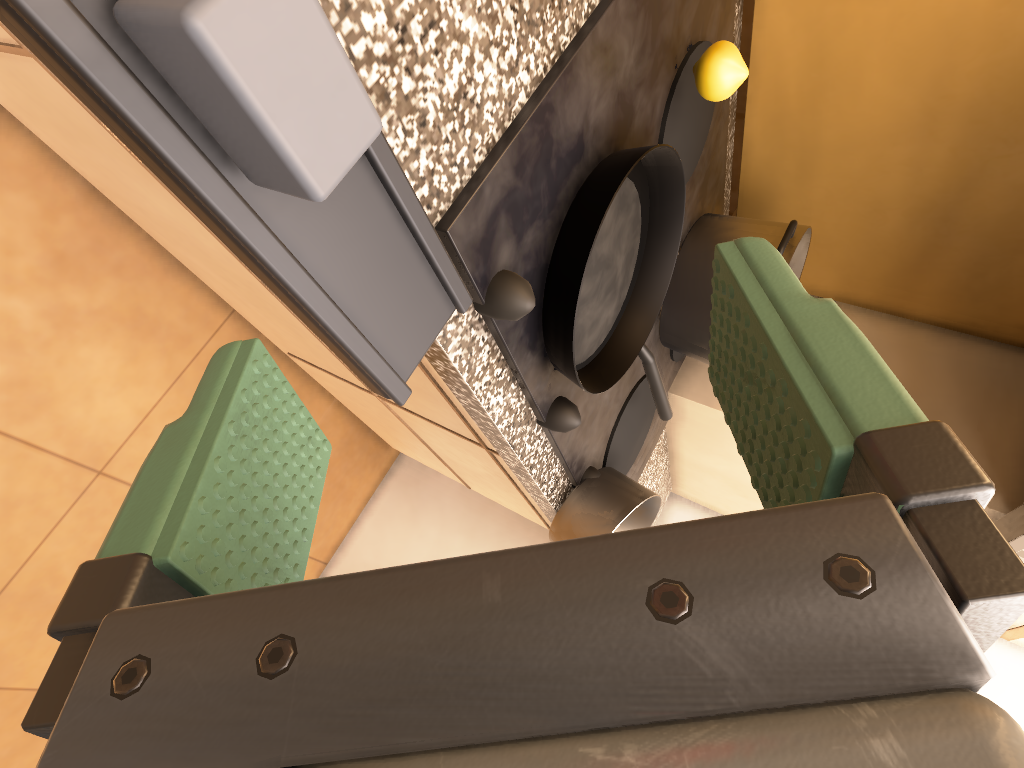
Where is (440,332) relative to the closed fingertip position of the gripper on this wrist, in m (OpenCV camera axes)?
(-0.055, -0.036, 0.347)

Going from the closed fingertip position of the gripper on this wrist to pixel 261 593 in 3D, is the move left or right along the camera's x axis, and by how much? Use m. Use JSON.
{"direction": "left", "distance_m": 0.027}

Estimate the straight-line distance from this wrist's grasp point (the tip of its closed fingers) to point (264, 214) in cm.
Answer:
20.6

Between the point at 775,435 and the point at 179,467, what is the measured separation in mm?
100

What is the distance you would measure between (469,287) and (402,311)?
4.01 inches

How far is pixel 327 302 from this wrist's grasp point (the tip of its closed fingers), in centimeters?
22.1

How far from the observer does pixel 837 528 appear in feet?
0.202

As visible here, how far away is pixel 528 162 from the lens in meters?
0.478

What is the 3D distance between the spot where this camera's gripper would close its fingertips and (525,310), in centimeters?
36.6

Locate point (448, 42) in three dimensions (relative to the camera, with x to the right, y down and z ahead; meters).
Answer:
(-0.041, -0.221, 0.377)

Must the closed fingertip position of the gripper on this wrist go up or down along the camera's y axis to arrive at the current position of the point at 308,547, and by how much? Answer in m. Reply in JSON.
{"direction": "down", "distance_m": 0.042}

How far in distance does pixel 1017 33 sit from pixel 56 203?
139.0 cm

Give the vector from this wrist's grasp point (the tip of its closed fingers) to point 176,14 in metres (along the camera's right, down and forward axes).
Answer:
(-0.100, -0.108, 0.048)

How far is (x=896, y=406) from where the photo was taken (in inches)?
3.07

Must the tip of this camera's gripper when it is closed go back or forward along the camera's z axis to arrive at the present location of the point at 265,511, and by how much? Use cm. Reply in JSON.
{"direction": "back", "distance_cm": 1.8}

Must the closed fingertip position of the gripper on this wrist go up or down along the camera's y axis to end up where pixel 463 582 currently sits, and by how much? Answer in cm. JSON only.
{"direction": "down", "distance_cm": 2.8}

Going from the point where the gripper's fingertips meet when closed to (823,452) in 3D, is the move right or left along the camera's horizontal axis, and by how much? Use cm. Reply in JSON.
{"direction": "right", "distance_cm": 4.6}

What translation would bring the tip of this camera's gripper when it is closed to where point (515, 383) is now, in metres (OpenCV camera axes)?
(0.007, 0.005, 0.494)

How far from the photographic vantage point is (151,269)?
114.6 centimetres

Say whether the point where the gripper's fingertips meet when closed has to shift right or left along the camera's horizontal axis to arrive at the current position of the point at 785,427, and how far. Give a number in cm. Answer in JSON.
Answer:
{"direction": "right", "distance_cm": 4.6}
